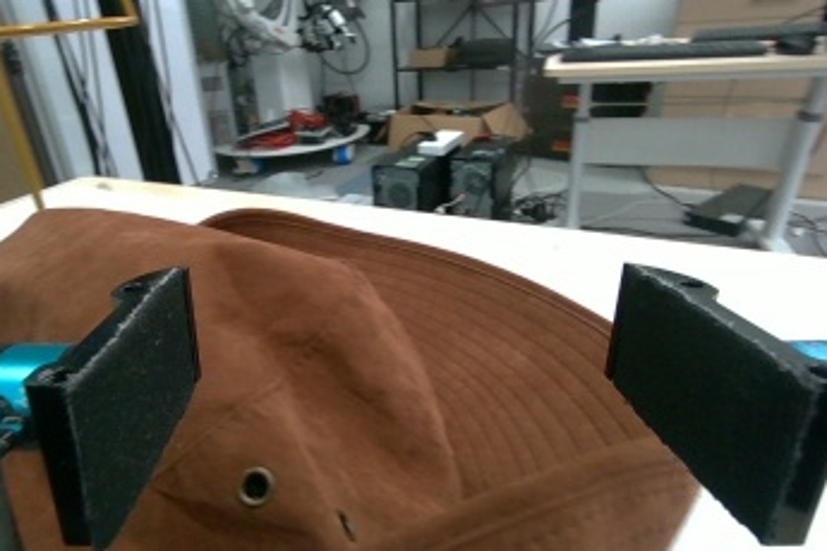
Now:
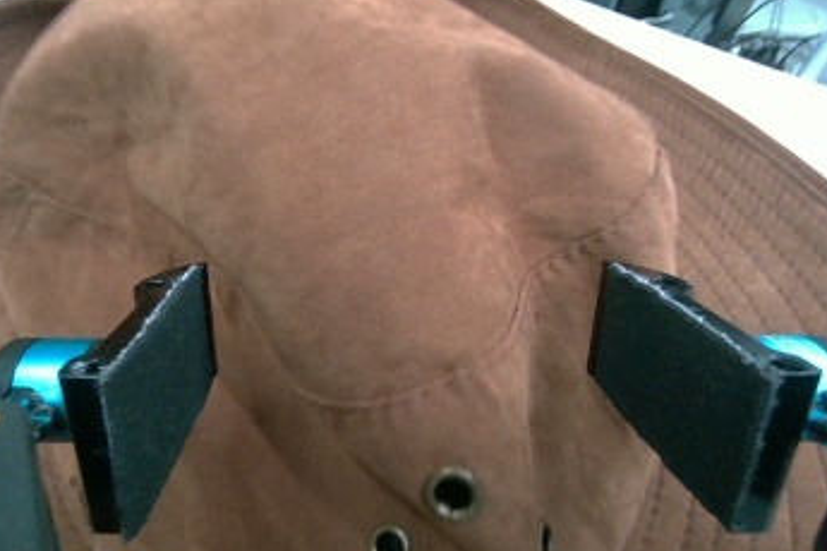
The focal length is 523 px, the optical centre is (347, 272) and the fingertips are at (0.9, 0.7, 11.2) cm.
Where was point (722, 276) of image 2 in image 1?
[493, 362]
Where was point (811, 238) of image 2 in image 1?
[534, 318]
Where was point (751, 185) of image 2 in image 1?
[491, 298]
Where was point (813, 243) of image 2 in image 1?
[537, 321]
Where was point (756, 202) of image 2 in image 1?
[498, 307]
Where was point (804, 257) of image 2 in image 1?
[535, 332]
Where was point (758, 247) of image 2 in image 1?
[509, 335]
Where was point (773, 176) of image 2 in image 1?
[500, 288]
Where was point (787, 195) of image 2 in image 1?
[512, 297]
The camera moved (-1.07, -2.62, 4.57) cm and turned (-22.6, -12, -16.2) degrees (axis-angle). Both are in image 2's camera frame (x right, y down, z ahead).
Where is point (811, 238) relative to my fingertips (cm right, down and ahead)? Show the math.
In image 1: (534, 318)
Lens distortion: small
Corrected for the turn = (534, 318) rotated by (22.6, 12, 16.2) degrees = (683, 178)
Shift in x = 683 - 811 = -128 px
Pixels from centre = 683 - 347 = 336 px
Depth = (focal length * move right - pixels from centre * move ahead) / shift = (523 * (-1.07) - 336 * 4.57) / (-128) = (-559.61 - 1535.52) / (-128) = -2095.13 / (-128) = 16.4 cm
Right of the camera ≈ 14.7 cm
Down from the camera ≈ -1.1 cm
From the fingertips = (right, down, depth) - fingertips = (14.7, -1.1, 16.4) - (0.9, 0.7, 11.2) = (13.8, -1.8, 5.2) cm
If I closed now, would that point be between the fingertips? no
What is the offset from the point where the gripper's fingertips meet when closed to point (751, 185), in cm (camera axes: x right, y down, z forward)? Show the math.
In image 1: (491, 298)
Lens distortion: small
Corrected for the turn = (491, 298) rotated by (22.6, 12, 16.2) degrees = (644, 143)
Shift in x = 644 - 751 = -107 px
Pixels from centre = 644 - 347 = 297 px
Depth = (focal length * move right - pixels from centre * move ahead) / shift = (523 * (-1.07) - 297 * 4.57) / (-107) = (-559.61 - 1357.29) / (-107) = -1916.9 / (-107) = 17.9 cm
Right of the camera ≈ 14.0 cm
Down from the camera ≈ -3.0 cm
From the fingertips = (right, down, depth) - fingertips = (14.0, -3.0, 17.9) - (0.9, 0.7, 11.2) = (13.1, -3.7, 6.7) cm
If I closed now, would that point be between the fingertips? no
